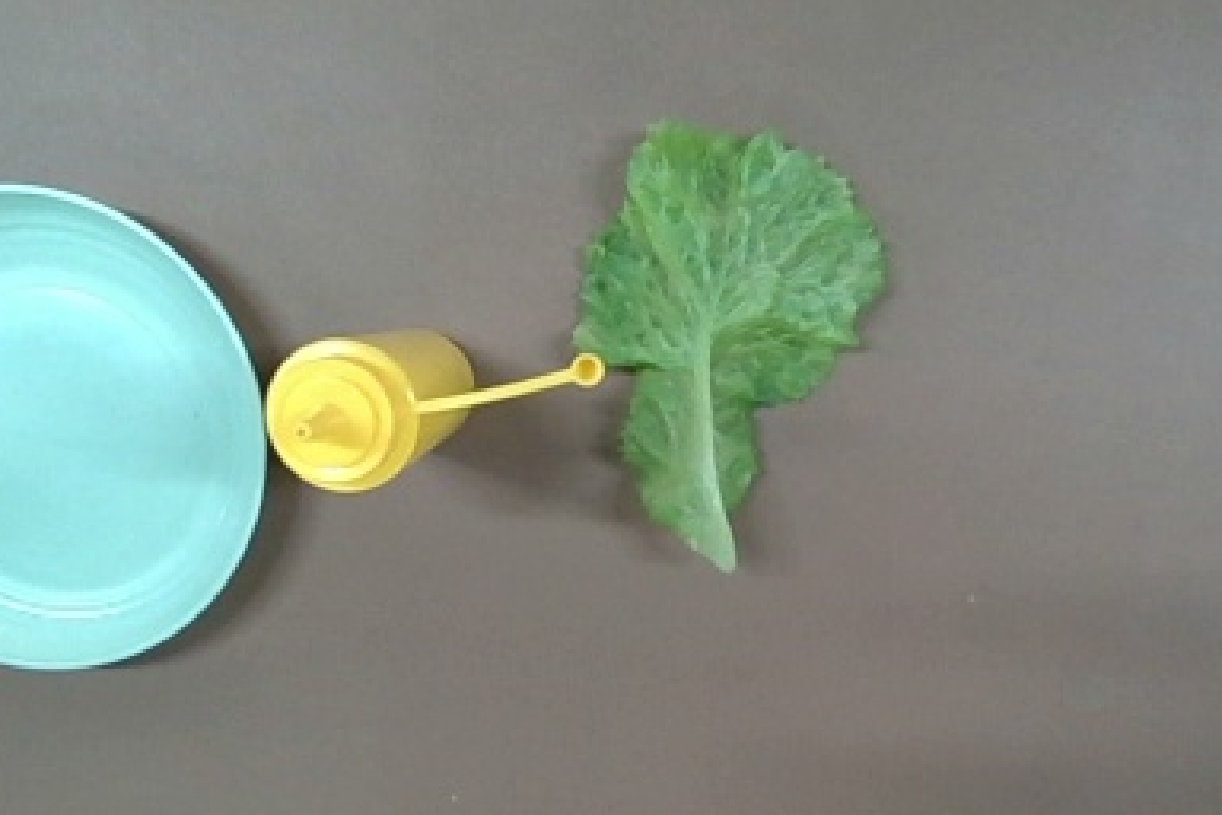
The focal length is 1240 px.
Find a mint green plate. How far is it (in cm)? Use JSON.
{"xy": [30, 425], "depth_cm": 51.9}
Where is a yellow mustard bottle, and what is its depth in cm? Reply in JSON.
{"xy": [364, 409], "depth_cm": 36.8}
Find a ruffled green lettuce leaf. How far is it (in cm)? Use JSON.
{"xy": [730, 329], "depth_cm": 48.7}
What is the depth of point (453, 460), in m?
0.52
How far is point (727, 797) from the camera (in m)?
0.55
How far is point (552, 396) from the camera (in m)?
0.52
